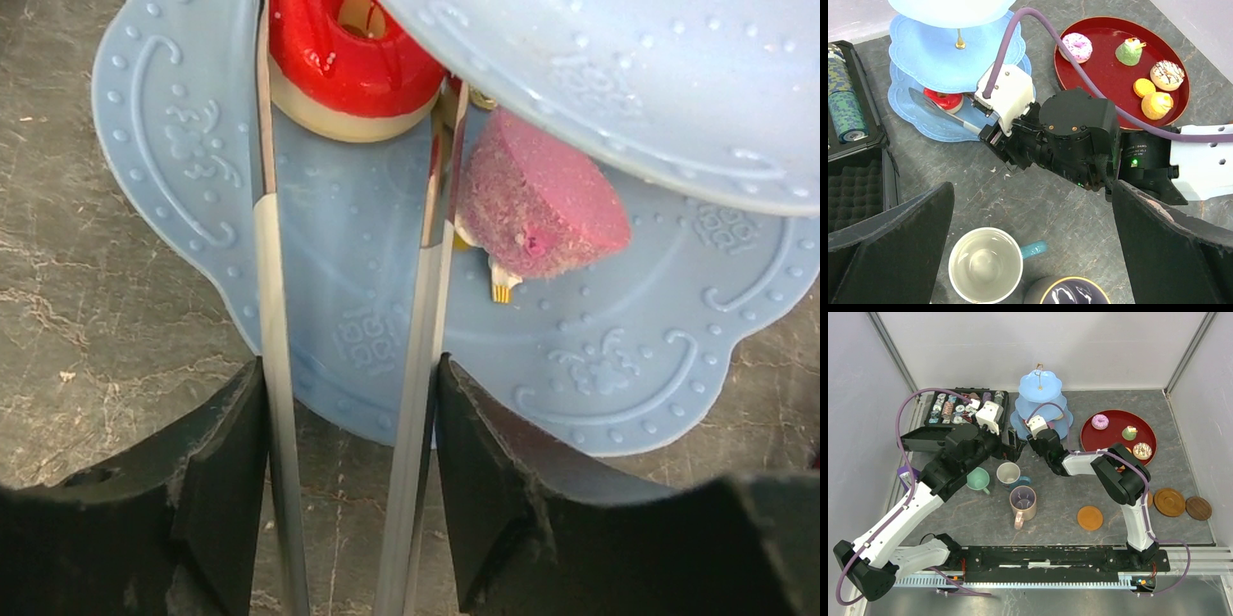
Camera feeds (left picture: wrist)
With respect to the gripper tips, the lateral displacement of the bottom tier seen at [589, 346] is 0.08 m to the right.
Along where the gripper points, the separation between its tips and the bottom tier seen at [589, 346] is 0.03 m.
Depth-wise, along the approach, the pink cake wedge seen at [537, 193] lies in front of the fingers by 0.04 m.
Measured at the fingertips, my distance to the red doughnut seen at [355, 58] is 0.09 m.
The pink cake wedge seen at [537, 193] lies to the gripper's right.
